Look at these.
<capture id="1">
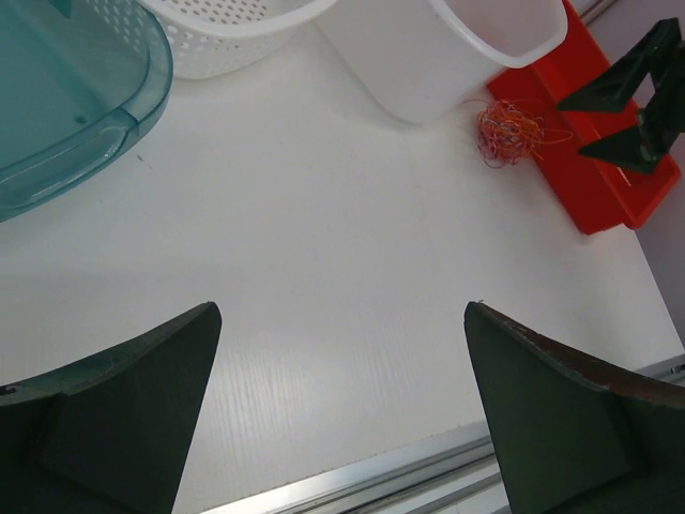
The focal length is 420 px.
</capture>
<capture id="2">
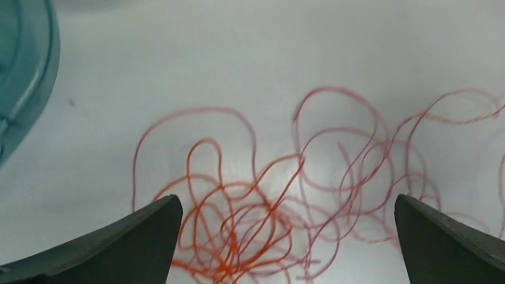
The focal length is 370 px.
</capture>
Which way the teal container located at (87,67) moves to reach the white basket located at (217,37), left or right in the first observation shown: right.
